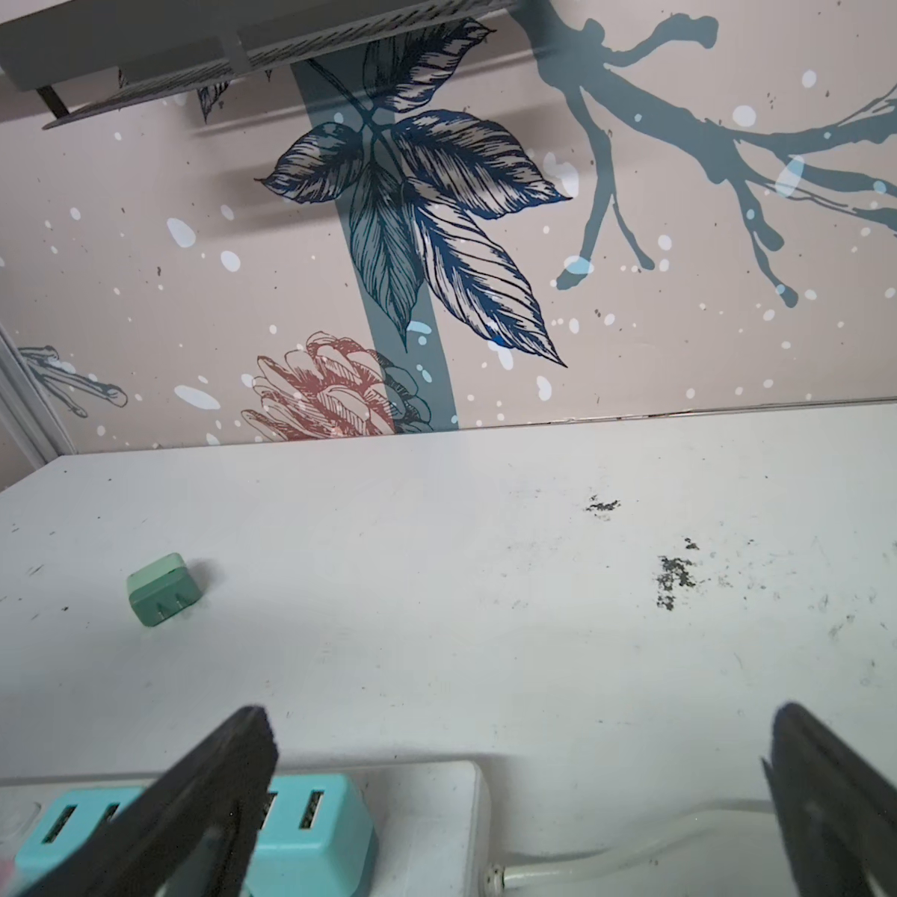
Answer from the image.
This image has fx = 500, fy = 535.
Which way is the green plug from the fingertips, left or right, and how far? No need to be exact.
Left 0.27 m
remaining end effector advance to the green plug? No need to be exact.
0.24 m
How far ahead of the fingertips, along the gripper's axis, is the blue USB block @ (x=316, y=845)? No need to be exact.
0.04 m
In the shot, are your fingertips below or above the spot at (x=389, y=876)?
Above
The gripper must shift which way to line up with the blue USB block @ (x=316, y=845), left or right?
Left
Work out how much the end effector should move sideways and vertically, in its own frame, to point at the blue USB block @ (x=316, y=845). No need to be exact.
Left 0.07 m and down 0.11 m
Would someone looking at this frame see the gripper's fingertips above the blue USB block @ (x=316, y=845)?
Yes
